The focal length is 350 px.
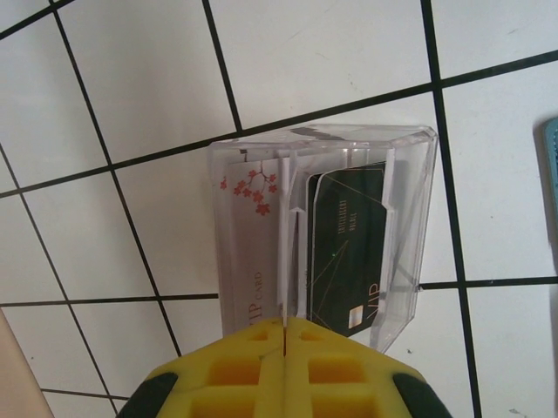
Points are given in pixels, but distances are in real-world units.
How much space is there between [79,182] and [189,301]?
0.380 ft

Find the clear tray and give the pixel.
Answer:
(410, 148)

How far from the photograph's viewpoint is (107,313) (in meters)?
0.280

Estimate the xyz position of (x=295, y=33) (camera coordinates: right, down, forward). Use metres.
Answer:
(0.009, -0.086, 0.165)

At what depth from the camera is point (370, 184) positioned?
142 millimetres

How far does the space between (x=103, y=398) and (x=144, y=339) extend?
10.4cm

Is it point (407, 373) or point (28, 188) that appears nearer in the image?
point (407, 373)

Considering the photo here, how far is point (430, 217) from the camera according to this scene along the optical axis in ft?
0.561

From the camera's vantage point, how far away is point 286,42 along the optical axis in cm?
16.8

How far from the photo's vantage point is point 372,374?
0.208 feet

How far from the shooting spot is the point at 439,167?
0.162m

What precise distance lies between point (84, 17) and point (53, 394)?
0.356m

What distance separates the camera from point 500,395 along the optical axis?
187 mm

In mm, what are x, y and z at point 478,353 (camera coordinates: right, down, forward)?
(108, 77, 184)

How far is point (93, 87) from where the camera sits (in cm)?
21.5

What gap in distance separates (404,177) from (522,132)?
5.1 centimetres

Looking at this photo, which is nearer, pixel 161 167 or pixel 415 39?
pixel 415 39

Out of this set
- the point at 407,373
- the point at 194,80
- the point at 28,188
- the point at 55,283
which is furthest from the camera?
the point at 55,283
